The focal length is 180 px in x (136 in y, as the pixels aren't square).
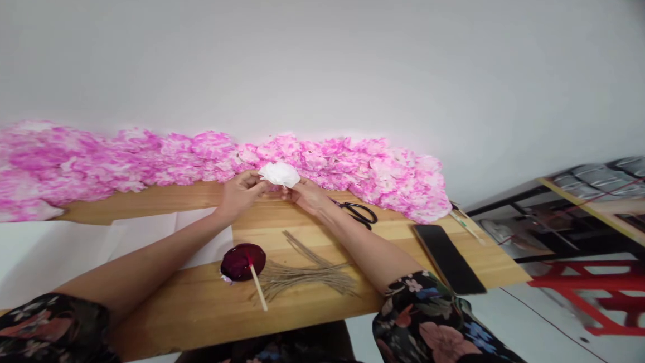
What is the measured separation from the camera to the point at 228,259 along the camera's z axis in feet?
0.837

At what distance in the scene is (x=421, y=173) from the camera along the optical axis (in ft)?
1.587

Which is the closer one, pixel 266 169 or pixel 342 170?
pixel 266 169

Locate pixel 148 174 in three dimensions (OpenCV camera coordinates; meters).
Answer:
(-0.349, -0.019, 0.305)

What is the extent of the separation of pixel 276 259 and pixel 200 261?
12.6cm

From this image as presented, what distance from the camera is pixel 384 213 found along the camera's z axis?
18.26 inches

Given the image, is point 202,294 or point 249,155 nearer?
point 202,294

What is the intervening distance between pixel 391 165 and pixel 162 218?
0.482 metres

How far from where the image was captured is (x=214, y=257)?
11.00 inches

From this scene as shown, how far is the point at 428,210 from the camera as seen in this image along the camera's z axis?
18.03 inches

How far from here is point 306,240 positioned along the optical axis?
347mm

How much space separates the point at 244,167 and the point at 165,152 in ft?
0.485

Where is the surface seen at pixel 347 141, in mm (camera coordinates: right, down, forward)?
(52, -117, 388)

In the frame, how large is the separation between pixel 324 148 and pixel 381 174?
0.153 metres

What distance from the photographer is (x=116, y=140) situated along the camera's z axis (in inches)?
9.90

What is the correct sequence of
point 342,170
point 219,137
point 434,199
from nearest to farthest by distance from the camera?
1. point 219,137
2. point 342,170
3. point 434,199

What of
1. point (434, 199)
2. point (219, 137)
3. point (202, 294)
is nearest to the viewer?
point (202, 294)

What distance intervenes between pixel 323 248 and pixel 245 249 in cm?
14.7

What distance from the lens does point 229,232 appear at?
1.040ft

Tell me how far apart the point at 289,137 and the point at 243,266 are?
0.315 m

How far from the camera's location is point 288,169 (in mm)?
309

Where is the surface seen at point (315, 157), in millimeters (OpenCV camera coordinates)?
(-17, -71, 388)

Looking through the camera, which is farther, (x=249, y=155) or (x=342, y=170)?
(x=342, y=170)
